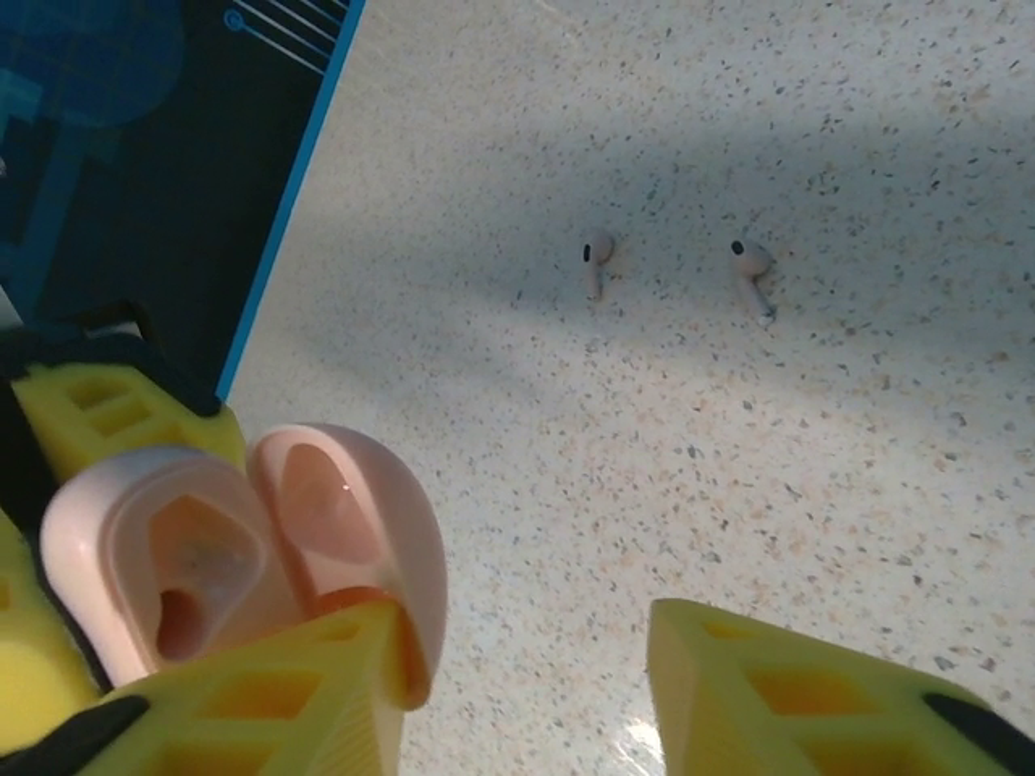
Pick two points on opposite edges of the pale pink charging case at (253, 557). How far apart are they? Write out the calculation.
Real span ≈ 5.3 cm
Edges: (40, 541), (445, 572)
Span in pixels = √((445 − 40)² + (572 − 541)²) = 406 px
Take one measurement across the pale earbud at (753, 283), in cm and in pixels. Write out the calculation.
Real span ≈ 2.6 cm
Edges: (752, 241), (754, 315)
Span in pixels = √((754 − 752)² + (315 − 241)²) = 74 px
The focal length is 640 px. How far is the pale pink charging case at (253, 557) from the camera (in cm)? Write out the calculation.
Distance = focal length × real span ÷ span in pixels = 640 × 5.3 ÷ 406 = 8.4 cm
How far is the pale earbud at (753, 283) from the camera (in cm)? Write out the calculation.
Distance = focal length × real span ÷ span in pixels = 640 × 2.6 ÷ 74 = 22.5 cm
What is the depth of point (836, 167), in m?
0.218
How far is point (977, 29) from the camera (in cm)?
19.5
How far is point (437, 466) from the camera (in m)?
0.346
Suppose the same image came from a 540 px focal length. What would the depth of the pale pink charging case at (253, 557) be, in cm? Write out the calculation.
Distance = focal length × real span ÷ span in pixels = 540 × 5.3 ÷ 406 = 7.0 cm
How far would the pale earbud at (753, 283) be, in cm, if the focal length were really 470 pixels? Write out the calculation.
Distance = focal length × real span ÷ span in pixels = 470 × 2.6 ÷ 74 = 16.5 cm
